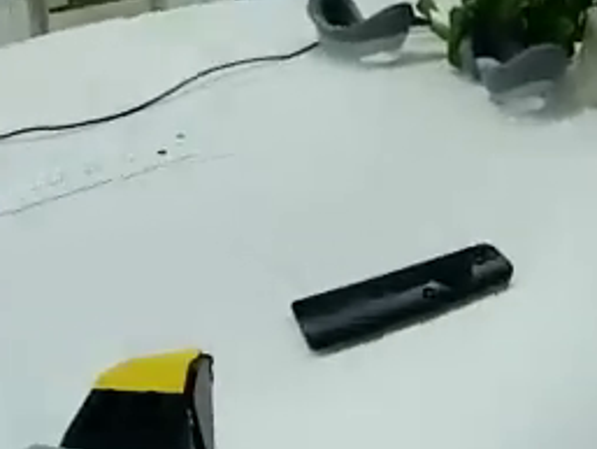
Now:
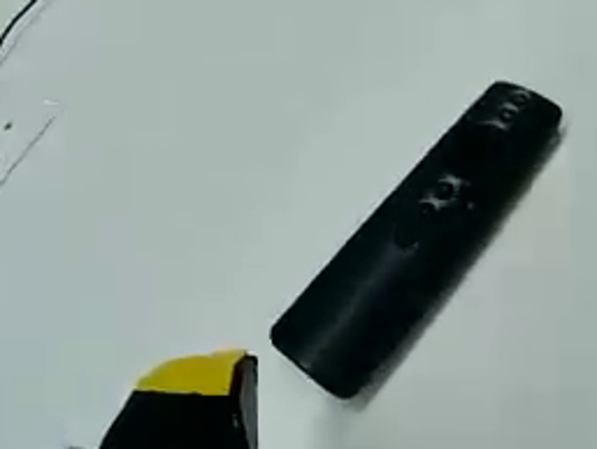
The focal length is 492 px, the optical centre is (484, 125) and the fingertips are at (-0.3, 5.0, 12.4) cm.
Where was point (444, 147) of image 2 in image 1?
[437, 263]
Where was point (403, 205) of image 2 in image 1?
[403, 279]
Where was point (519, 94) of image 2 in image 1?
[492, 253]
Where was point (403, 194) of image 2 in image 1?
[405, 274]
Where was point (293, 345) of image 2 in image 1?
[301, 316]
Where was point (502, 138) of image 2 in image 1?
[471, 272]
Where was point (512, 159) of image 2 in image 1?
[471, 284]
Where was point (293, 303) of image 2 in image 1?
[315, 295]
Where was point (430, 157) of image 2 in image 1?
[427, 265]
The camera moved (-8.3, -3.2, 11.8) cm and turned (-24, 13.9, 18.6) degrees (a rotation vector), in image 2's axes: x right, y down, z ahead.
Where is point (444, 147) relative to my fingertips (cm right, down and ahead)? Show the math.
Match in image 1: (437, 263)
Lens distortion: small
Corrected for the turn = (437, 263) rotated by (24, -13.9, -18.6) degrees = (330, 85)
Disparity in x = 330 - 444 = -114 px
Pixels from centre = 330 - 484 = -154 px
Depth = (focal length * move right - pixels from centre * move ahead) / disparity = (492 * (-8.3) - (-154) * 11.8) / (-114) = (-4083.6 - (-1817.2)) / (-114) = -2266.4 / (-114) = 19.9 cm
Right of the camera = (x - centre x) * depth / focal length = (444 - 484) * 19.9 / 492 = -1.6 cm
Down from the camera = (y - centre y) * depth / focal length = (147 - 125) * 19.9 / 492 = 0.9 cm
From the fingertips = (right, down, depth) - fingertips = (-1.6, 0.9, 19.9) - (-0.3, 5.0, 12.4) = (-1.3, -4.1, 7.5) cm
Between the fingers? no
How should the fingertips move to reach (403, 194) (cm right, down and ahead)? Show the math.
Match in image 1: (405, 274)
Lens distortion: small
Corrected for the turn = (405, 274) rotated by (24, -13.9, -18.6) degrees = (303, 106)
Disparity in x = 303 - 403 = -100 px
Pixels from centre = 303 - 484 = -181 px
Depth = (focal length * move right - pixels from centre * move ahead) / disparity = (492 * (-8.3) - (-181) * 11.8) / (-100) = (-4083.6 - (-2135.8)) / (-100) = -1947.8 / (-100) = 19.5 cm
Right of the camera = (x - centre x) * depth / focal length = (403 - 484) * 19.5 / 492 = -3.2 cm
Down from the camera = (y - centre y) * depth / focal length = (194 - 125) * 19.5 / 492 = 2.7 cm
From the fingertips = (right, down, depth) - fingertips = (-3.2, 2.7, 19.5) - (-0.3, 5.0, 12.4) = (-2.9, -2.3, 7.1) cm
Between the fingers? no
